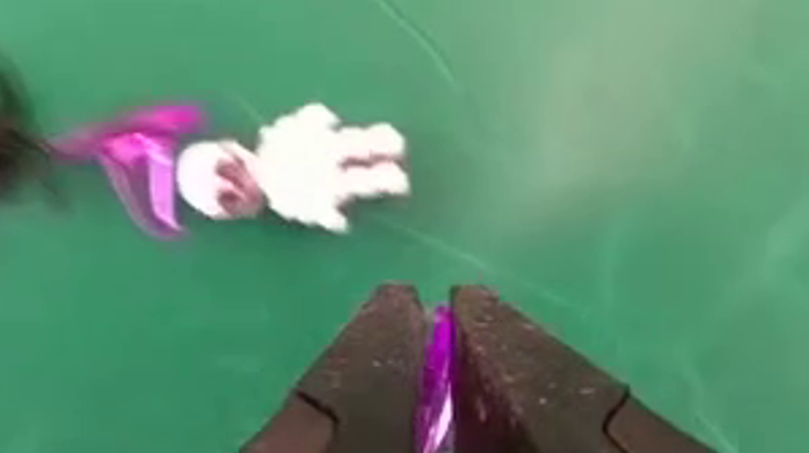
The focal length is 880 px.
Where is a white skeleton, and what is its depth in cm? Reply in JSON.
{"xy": [327, 164], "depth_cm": 14.8}
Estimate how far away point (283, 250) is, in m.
0.154
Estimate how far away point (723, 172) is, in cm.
15.8
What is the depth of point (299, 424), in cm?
7.0
